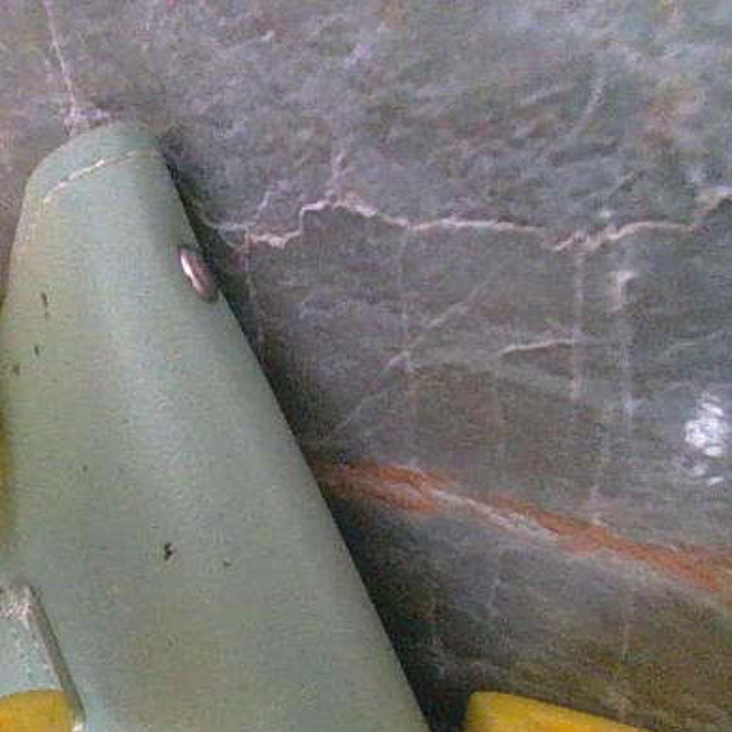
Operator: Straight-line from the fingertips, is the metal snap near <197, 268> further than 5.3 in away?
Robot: nope
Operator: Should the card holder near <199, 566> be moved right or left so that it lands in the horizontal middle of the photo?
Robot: right
